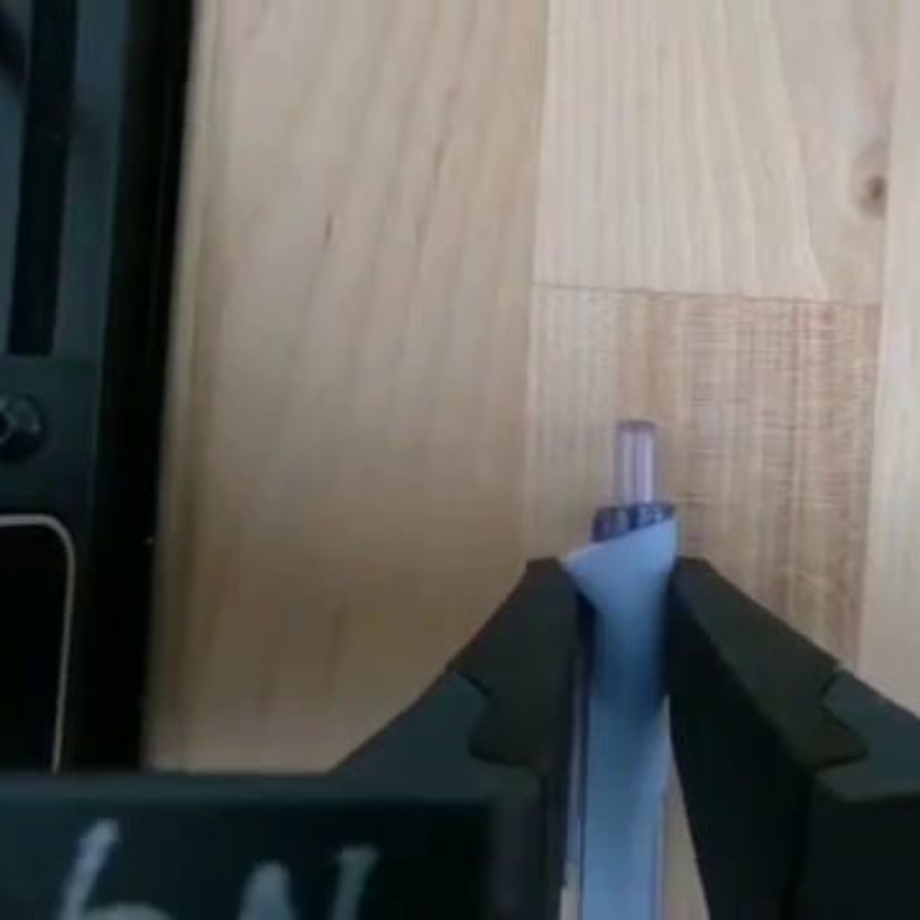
- After rotating the image 180 degrees, does the slim grey pen seen at (622, 576) appear to the left of the black frame rail seen at (88, 305)?
- yes
- If a printer prints this photo starting from its top edge, which of the slim grey pen seen at (622, 576) or the black frame rail seen at (88, 305) gets printed first?
- the black frame rail
- From which side of the photo should a sideways-moving cover start so that the black frame rail seen at (88, 305) stays visible longer than the slim grey pen seen at (622, 576), right or left?
- right
- With pixel rows counted downward from the top edge, which has the larger row number, the black frame rail seen at (88, 305) or the slim grey pen seen at (622, 576)?
- the slim grey pen
